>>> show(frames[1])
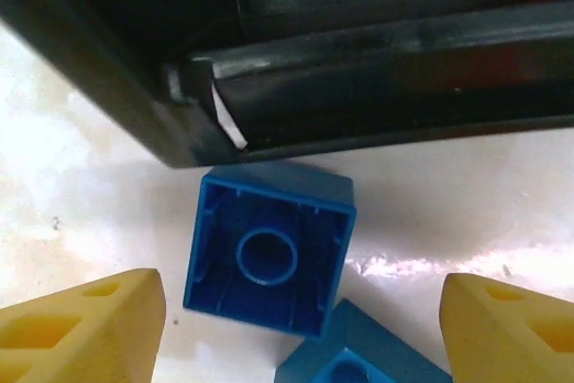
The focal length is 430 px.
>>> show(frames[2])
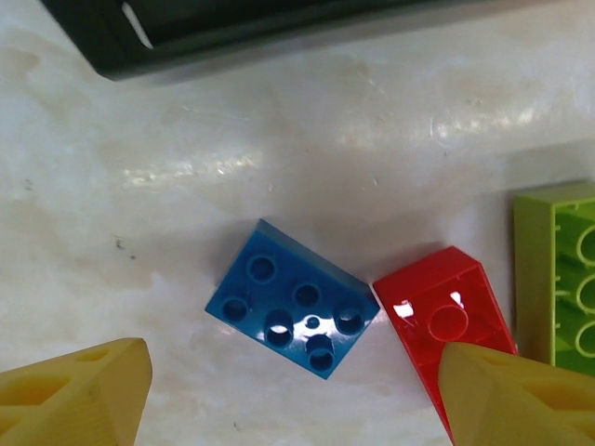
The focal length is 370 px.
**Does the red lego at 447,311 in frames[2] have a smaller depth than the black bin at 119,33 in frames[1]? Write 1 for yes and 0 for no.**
0

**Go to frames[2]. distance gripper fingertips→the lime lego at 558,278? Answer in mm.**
89

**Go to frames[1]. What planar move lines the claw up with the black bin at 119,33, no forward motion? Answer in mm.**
left 21 and up 61

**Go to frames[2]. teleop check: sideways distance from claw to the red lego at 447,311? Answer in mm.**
right 49

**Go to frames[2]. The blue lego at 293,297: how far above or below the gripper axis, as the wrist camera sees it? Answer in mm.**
up 4

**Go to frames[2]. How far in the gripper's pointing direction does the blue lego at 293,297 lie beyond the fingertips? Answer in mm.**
21

